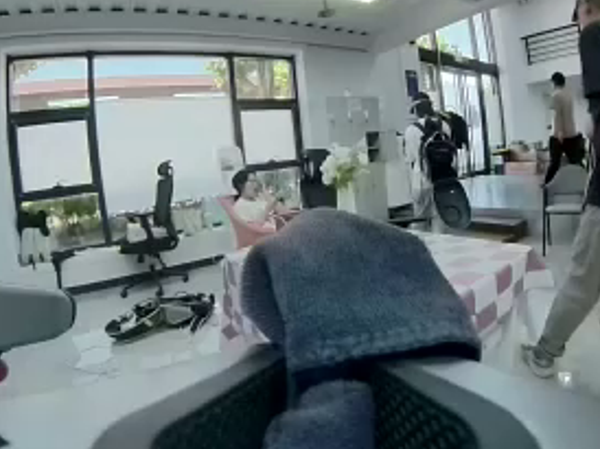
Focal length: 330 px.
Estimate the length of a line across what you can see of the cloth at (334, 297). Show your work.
Actual size ~ 6.3 cm
Opposite edges: (248, 318), (440, 273)
Apparent size = sqrt((440 - 248)**2 + (318 - 273)**2) = 197 px
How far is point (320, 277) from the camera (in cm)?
9.4
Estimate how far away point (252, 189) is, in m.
2.906
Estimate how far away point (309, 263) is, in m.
0.097
